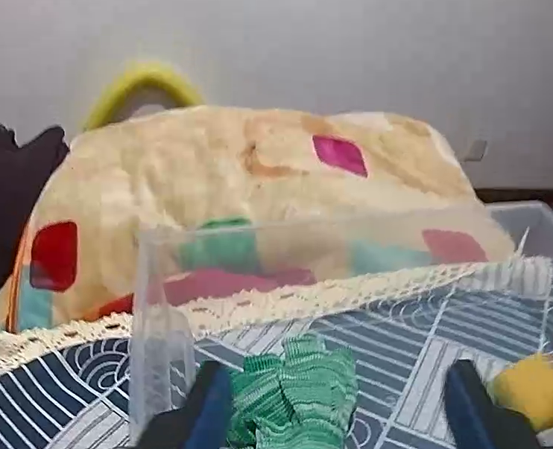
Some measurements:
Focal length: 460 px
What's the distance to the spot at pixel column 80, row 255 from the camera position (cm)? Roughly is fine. That's 54 centimeters.
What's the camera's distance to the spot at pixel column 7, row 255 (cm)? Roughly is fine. Estimated at 55 centimeters.
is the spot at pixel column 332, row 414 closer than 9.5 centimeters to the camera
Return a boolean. False
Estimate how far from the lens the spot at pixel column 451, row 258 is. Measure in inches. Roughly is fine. Close to 12 inches.
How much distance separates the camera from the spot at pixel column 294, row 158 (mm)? It's 690 millimeters away.
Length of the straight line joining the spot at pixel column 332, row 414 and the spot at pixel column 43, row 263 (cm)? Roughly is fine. My estimate is 47 centimeters.
